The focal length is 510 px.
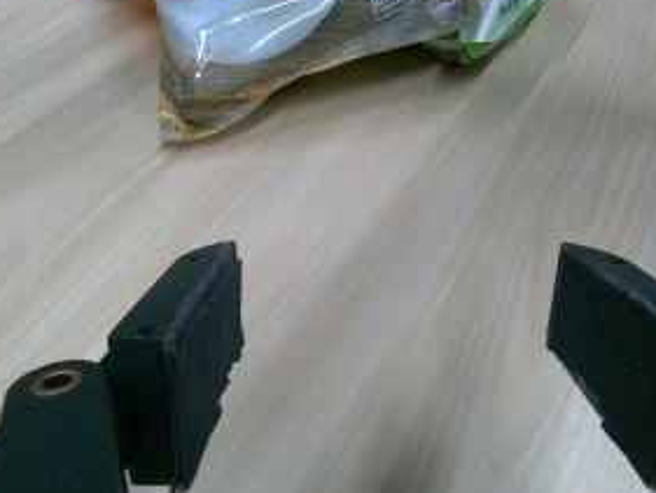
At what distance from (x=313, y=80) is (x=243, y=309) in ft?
0.410

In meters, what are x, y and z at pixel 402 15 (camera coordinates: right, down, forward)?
(0.031, -0.095, 0.206)

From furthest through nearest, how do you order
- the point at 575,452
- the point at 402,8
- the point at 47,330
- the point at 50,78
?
the point at 50,78 → the point at 402,8 → the point at 47,330 → the point at 575,452

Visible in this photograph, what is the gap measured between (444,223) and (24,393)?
0.147 metres

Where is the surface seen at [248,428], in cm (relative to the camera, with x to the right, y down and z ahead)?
(-2.2, 5.1, 14.3)

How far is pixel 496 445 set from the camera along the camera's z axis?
138 millimetres

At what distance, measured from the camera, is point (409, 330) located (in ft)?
0.524

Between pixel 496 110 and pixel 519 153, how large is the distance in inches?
1.10

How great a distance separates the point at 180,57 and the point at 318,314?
0.405 ft

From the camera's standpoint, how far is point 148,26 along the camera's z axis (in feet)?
0.888

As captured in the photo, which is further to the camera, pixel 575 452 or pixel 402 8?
pixel 402 8

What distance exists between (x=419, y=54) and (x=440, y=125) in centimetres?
5.3

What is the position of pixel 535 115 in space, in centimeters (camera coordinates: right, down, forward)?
(9.3, -5.8, 22.1)

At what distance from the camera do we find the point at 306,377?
0.498 feet

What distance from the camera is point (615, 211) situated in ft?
0.613

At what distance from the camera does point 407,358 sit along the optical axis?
15.4cm

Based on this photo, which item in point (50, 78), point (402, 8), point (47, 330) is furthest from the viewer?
point (50, 78)

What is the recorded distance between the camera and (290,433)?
0.466 ft

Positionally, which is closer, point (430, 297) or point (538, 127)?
point (430, 297)

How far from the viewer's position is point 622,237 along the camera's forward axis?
179mm

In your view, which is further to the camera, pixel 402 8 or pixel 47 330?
pixel 402 8

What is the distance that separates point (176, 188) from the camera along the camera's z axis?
0.200 m

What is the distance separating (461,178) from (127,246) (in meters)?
0.128
